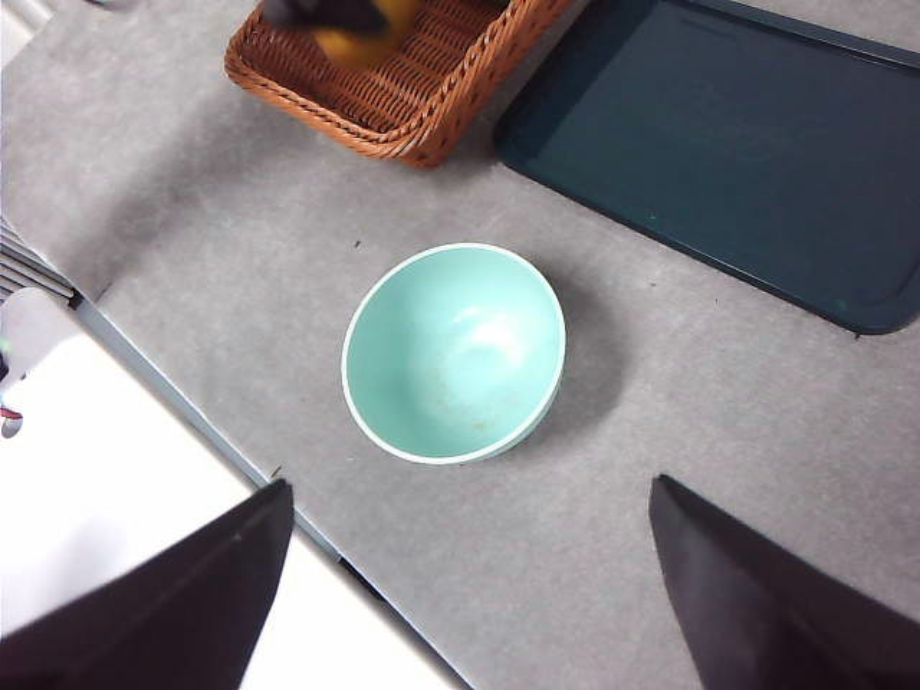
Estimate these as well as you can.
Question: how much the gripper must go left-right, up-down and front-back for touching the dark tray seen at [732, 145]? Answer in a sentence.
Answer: Shift 15.2 cm to the right, 4.2 cm up and 29.0 cm forward.

